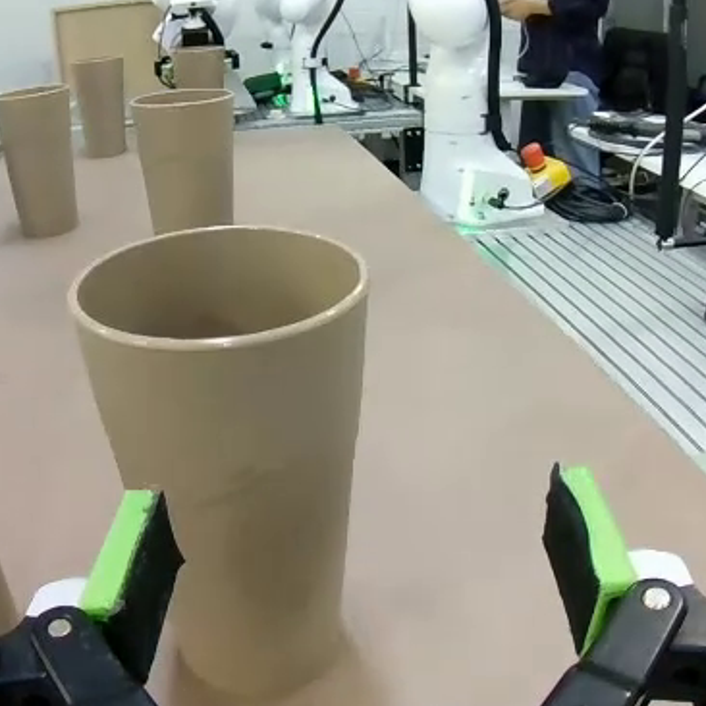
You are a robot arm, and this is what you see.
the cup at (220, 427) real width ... 7.2 cm
